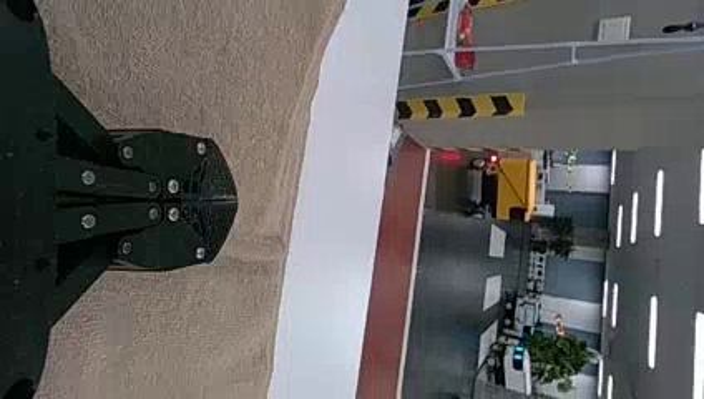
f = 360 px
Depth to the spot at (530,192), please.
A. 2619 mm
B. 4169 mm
B

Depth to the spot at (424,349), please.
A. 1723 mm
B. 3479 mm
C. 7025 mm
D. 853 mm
B

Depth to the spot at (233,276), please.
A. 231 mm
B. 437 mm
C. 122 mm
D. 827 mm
A

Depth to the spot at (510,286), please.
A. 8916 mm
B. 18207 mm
A

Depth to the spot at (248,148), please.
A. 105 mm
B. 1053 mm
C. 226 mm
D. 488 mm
C

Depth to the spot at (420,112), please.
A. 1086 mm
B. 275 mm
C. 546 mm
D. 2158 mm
D

